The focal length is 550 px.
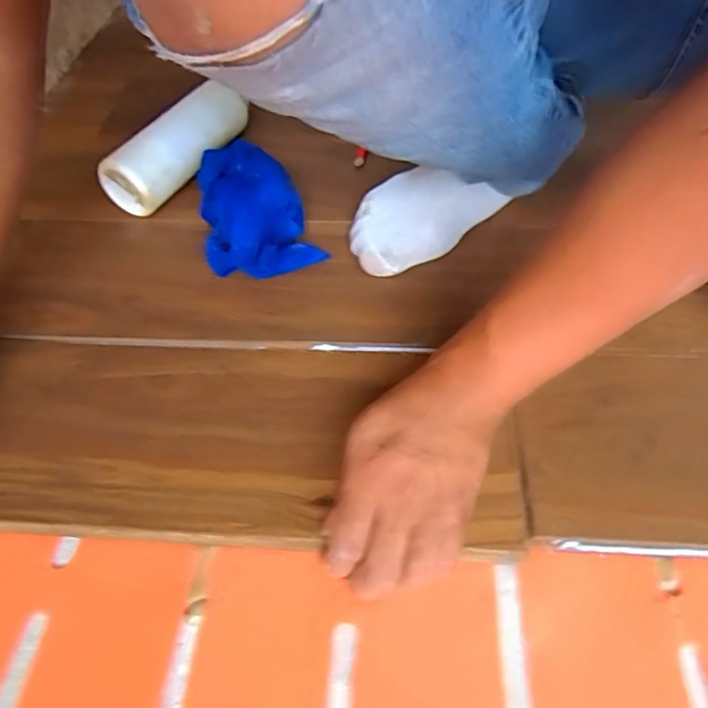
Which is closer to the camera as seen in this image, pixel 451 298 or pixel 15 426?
pixel 15 426

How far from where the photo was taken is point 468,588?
342mm

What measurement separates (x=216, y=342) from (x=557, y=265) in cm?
27.4

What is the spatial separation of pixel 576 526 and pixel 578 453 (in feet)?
0.17

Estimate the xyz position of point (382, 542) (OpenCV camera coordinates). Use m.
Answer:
(0.016, 0.108, 0.312)

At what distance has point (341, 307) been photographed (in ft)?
1.58

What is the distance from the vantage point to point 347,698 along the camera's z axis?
30.9 centimetres

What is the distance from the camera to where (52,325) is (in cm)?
46.3

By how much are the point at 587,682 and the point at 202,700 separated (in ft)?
0.72

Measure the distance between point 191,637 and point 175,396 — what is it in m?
0.17

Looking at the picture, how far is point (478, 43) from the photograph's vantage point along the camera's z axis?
0.789 feet

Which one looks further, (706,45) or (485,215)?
(485,215)

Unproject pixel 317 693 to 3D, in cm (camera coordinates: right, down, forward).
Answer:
(-2.1, 19.4, 31.2)

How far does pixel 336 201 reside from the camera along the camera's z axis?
556 millimetres

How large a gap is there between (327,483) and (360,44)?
26.3 centimetres

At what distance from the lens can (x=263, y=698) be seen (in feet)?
1.03

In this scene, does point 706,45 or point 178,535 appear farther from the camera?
point 706,45

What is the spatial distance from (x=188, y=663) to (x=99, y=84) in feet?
2.31

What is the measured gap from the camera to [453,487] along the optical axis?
1.080ft

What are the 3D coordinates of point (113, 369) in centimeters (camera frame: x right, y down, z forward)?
(-19.1, 1.2, 43.4)

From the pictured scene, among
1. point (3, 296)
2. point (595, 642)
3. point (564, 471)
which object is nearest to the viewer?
point (595, 642)

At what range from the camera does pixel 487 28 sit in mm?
238

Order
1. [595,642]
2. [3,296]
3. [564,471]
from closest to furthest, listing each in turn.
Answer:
[595,642] → [564,471] → [3,296]
